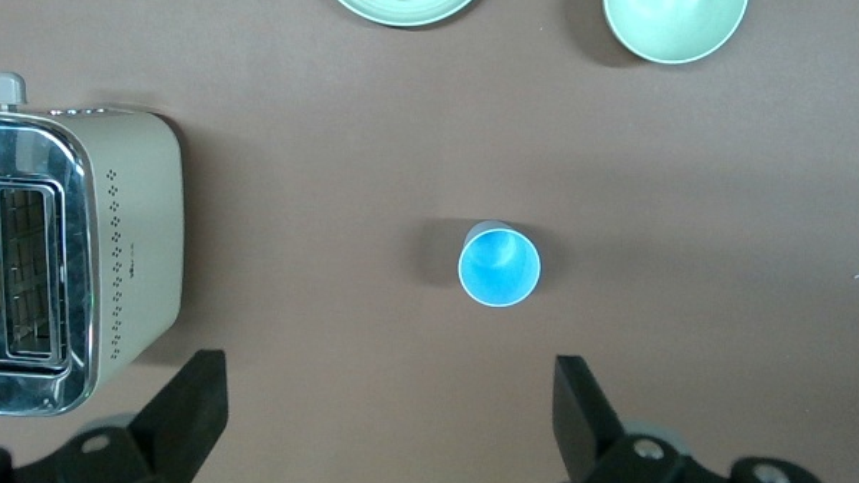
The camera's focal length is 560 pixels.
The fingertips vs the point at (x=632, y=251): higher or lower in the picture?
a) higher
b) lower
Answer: b
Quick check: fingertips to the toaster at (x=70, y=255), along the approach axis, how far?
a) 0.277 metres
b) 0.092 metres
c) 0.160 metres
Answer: a
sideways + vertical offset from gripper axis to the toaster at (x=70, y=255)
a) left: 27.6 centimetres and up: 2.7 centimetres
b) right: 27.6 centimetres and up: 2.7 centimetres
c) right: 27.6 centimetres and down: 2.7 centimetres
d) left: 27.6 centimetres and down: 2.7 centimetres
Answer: d
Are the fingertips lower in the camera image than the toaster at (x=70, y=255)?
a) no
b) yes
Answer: b
